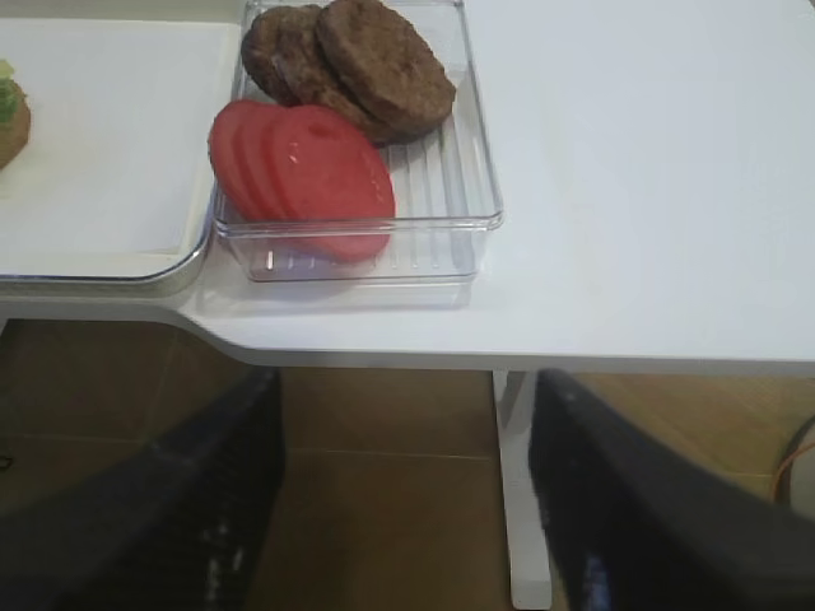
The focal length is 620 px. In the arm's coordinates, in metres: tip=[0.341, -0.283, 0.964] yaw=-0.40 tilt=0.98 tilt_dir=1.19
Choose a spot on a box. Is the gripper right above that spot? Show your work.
Box: at (439, 250)
Spot straight below the gripper: (416, 566)
Error right in the image ~ 0.013 m
Error up in the image ~ 0.159 m
Image right, in the arm's axes = (cos(yaw), sin(yaw)) = (cos(-0.40), sin(-0.40)) = (0.921, -0.389)
Image up, in the arm's axes = (-sin(yaw), cos(yaw)) = (0.389, 0.921)
Move = error right * image right + error up * image up = 0.013 * (0.921, -0.389) + 0.159 * (0.389, 0.921) = (0.074, 0.141) m
Target = tip + move = (0.341, -0.283) + (0.074, 0.141) = (0.415, -0.142) m
Distance to move = sqrt(0.074**2 + 0.141**2) = 0.159 m
Lined up (within 0.02 m)? 0.159 >= 0.02, so no
